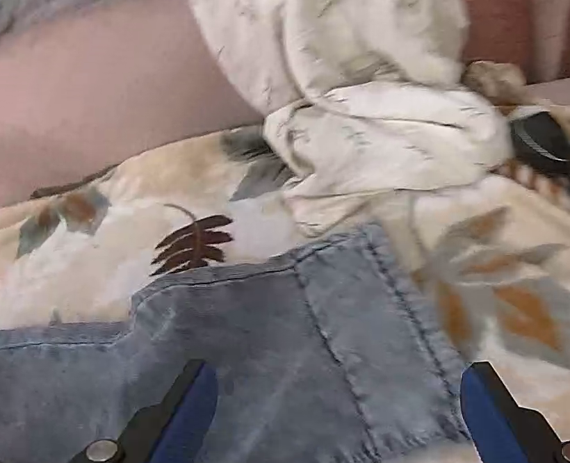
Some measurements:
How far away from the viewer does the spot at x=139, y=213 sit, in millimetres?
368 mm.

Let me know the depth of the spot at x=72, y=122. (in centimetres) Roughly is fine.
38 cm.

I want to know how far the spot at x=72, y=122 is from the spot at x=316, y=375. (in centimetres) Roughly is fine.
33 cm.

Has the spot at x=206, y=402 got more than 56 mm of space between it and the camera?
Yep.

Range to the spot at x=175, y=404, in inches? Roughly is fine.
3 in.

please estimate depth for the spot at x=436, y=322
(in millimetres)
235 mm.

